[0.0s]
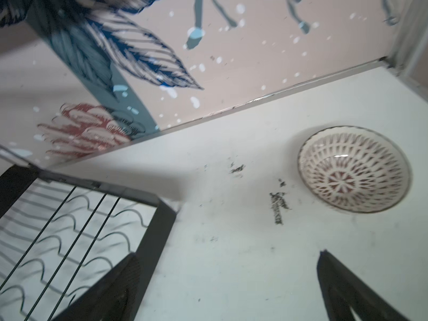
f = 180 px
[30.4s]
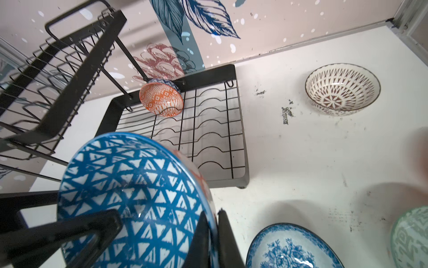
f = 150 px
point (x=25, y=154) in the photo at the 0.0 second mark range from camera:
51.3 cm.
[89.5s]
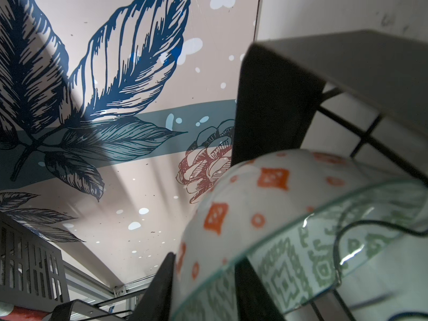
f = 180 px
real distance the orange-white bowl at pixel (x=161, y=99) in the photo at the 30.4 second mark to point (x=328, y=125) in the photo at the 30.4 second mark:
42.2 cm.
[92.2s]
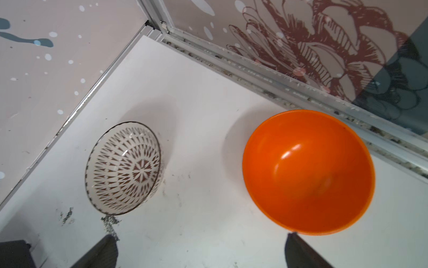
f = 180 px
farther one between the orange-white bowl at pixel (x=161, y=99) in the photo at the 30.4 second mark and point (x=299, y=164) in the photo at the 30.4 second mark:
The orange-white bowl at pixel (x=161, y=99) in the photo at the 30.4 second mark.
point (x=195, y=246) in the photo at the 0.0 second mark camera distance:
27.1 cm.
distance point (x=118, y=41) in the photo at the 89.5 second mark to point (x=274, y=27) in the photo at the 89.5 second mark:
16.6 cm.
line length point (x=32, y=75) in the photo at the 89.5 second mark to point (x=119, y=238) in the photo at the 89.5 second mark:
39.0 cm.
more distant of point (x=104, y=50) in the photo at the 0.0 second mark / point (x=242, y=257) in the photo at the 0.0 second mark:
Point (x=104, y=50) in the photo at the 0.0 second mark.
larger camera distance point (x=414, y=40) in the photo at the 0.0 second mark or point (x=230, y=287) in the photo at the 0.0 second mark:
Point (x=414, y=40) in the photo at the 0.0 second mark.
